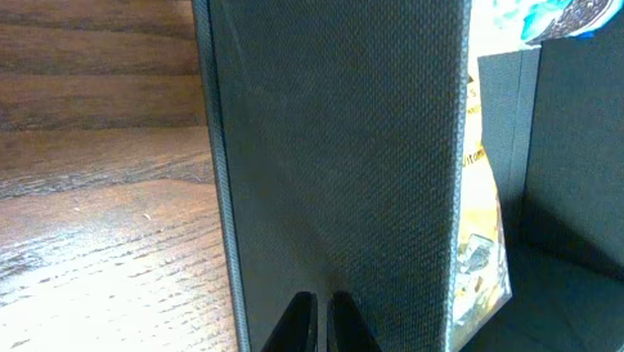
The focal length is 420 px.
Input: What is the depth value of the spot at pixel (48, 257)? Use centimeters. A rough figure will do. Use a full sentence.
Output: Looking through the camera, the spot at pixel (48, 257) is about 11 cm away.
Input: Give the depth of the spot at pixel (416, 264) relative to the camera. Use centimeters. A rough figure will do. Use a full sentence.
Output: Seen from the camera, the spot at pixel (416, 264) lies at a depth of 8 cm.
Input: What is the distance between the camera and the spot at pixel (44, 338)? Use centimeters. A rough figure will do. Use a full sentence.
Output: The distance between the lens and the spot at pixel (44, 338) is 11 cm.
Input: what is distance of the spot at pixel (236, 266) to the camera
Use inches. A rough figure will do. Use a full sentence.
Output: In camera coordinates, the spot at pixel (236, 266) has a depth of 6 in.
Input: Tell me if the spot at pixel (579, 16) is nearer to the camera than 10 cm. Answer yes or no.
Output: No.
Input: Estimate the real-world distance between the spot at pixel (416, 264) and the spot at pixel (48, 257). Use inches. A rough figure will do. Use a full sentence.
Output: The vector from the spot at pixel (416, 264) to the spot at pixel (48, 257) has a length of 4 in.
